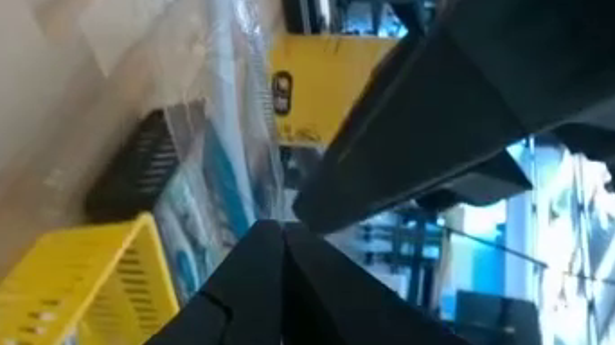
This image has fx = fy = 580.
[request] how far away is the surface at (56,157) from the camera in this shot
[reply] ~27.4 centimeters
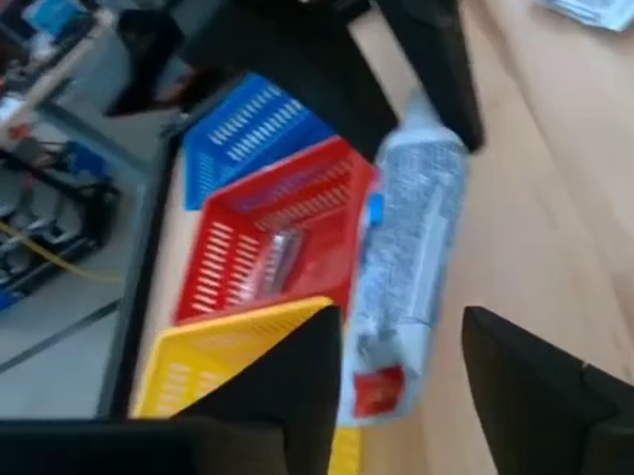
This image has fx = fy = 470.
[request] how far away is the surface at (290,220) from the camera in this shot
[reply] ~38.5 centimeters
